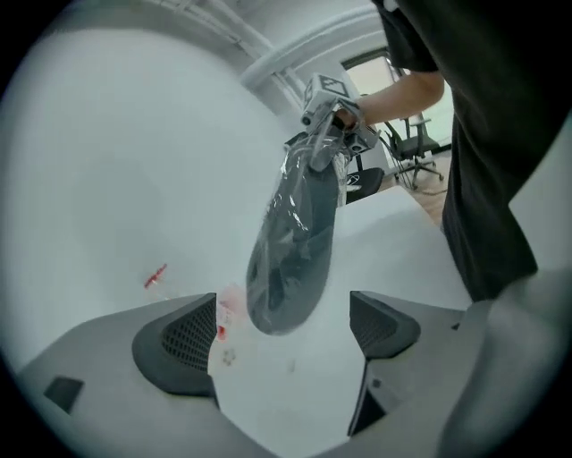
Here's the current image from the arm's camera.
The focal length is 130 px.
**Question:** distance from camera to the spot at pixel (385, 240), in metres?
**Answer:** It's about 0.311 m away.

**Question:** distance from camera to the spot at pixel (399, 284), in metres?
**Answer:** It's about 0.216 m away.

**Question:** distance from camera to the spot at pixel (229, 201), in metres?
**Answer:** It's about 0.507 m away.

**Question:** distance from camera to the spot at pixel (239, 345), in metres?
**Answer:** It's about 0.296 m away.

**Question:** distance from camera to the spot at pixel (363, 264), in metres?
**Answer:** It's about 0.303 m away.

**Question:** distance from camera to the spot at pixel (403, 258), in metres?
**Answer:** It's about 0.248 m away.

